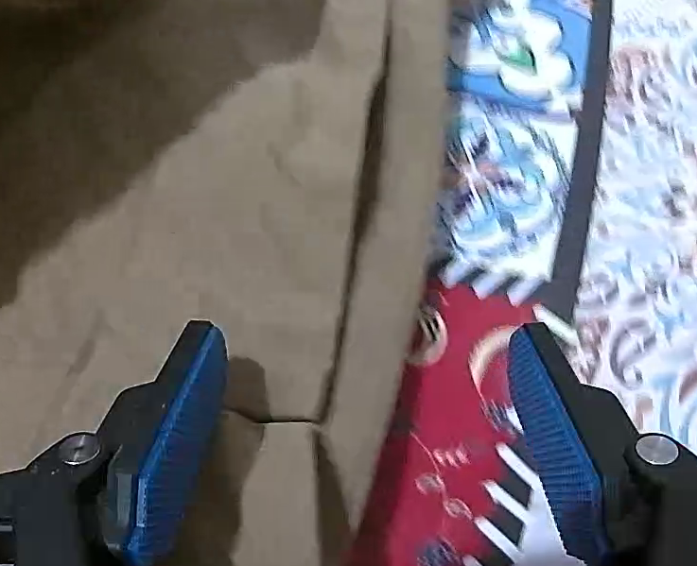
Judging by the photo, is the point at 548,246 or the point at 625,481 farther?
the point at 548,246

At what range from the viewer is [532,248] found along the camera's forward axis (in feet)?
0.55

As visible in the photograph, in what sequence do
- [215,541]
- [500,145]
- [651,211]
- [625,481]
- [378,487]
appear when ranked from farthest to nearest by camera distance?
[500,145], [651,211], [378,487], [215,541], [625,481]

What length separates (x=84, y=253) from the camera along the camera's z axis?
0.508ft

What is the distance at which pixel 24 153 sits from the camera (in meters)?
0.18

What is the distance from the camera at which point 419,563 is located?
12.4 cm

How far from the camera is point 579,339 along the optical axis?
0.15m

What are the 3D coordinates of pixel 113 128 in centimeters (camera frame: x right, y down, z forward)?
(-7.7, -4.8, 17.5)

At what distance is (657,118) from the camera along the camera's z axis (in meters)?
0.17

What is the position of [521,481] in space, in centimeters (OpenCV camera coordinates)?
(4.1, 4.9, 13.3)

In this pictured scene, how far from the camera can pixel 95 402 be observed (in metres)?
0.13

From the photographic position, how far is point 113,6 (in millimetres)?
198

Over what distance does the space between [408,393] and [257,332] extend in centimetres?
4.3

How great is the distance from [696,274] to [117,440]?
5.85 inches

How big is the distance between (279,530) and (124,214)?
0.10 meters

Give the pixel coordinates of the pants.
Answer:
[230, 135]

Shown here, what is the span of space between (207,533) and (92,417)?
0.139 ft

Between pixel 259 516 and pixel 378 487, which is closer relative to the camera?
pixel 259 516
